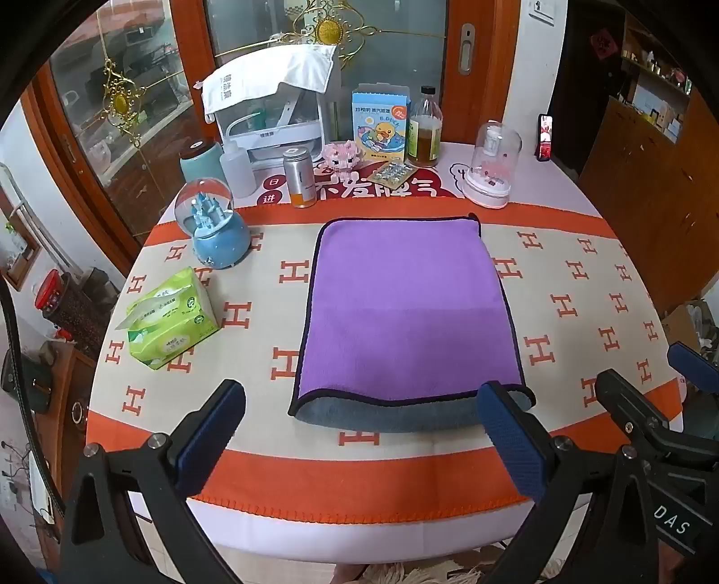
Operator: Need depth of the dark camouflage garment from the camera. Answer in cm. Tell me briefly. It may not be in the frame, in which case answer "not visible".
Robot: not visible
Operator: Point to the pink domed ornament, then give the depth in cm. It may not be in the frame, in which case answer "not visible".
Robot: column 492, row 165, 43.5cm
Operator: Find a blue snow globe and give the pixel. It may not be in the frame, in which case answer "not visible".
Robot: column 216, row 229
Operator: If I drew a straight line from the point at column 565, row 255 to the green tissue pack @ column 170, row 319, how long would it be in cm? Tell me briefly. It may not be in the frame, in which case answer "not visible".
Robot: Approximately 67.9cm.
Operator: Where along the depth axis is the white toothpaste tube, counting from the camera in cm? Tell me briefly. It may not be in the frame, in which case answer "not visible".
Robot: not visible
